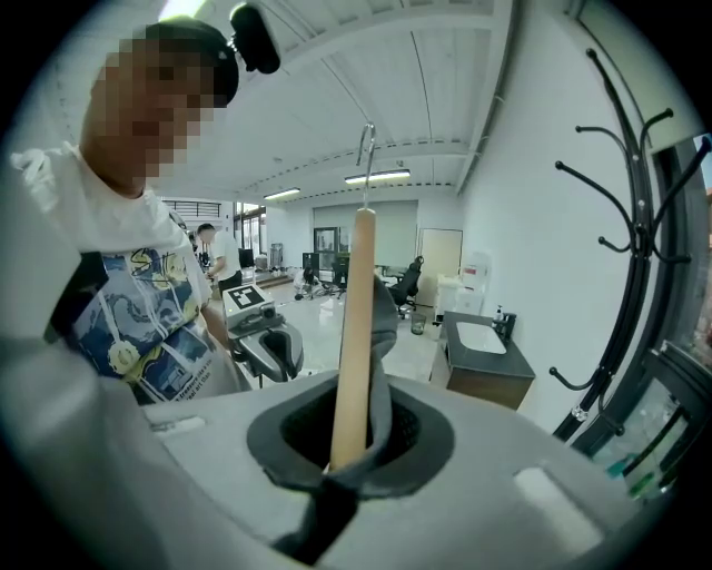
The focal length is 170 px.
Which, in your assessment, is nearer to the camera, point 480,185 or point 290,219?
point 480,185

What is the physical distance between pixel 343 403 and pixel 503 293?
5.657ft

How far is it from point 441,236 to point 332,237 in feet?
9.743

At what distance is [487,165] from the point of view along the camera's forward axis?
1543mm

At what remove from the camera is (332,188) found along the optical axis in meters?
4.156

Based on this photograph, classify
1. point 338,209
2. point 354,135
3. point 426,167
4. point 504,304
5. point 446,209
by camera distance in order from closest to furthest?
point 504,304 → point 354,135 → point 426,167 → point 446,209 → point 338,209

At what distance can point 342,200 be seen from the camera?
4453 millimetres

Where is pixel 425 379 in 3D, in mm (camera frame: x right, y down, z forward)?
(721, 1000, 1550)

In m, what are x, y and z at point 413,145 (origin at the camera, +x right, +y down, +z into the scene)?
(0.868, -2.119, 2.074)

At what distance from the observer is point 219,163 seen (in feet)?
7.110

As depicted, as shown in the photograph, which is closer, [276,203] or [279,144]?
[279,144]

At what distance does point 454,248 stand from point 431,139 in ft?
7.629

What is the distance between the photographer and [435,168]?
2.728m

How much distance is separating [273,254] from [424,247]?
15.739ft

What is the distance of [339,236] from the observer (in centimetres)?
474.2

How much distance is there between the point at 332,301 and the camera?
12.404 ft

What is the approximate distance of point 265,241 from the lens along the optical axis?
5.353m
